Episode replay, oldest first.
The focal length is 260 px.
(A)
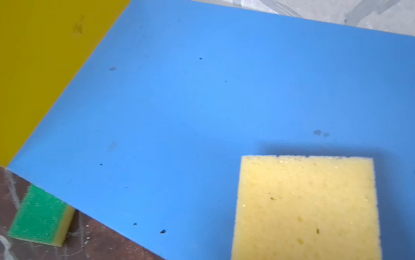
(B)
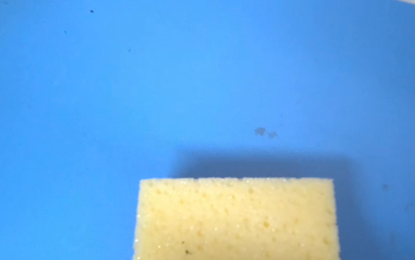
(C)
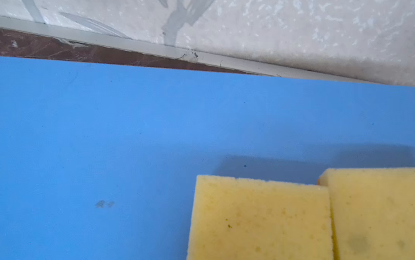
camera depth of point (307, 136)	164 mm.
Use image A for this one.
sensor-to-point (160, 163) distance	186 mm.
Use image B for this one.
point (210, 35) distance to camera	145 mm.
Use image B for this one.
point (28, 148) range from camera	131 mm.
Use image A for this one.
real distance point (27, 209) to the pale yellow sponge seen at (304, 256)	373 mm.
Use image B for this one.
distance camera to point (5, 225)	117 mm.
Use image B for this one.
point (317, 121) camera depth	119 mm.
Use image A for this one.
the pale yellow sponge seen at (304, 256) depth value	110 mm.
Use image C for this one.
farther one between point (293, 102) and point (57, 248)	Point (293, 102).
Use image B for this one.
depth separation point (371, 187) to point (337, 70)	24 mm.
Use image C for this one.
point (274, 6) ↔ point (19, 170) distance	313 mm.
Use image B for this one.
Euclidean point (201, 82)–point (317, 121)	59 mm.
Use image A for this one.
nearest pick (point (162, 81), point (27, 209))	Point (162, 81).
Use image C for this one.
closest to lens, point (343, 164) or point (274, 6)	Point (343, 164).
